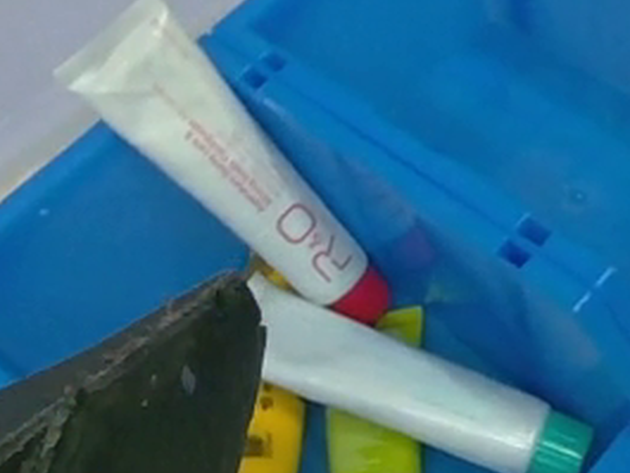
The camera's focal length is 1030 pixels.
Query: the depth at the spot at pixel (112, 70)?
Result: 410 mm
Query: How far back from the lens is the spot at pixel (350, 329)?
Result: 431 mm
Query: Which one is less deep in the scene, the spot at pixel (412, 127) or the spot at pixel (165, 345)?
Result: the spot at pixel (165, 345)
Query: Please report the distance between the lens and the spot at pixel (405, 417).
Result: 405 mm
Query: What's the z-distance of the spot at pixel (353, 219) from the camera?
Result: 435 mm
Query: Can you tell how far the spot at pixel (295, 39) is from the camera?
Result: 455 mm
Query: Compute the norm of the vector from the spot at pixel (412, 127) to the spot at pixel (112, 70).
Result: 166 mm
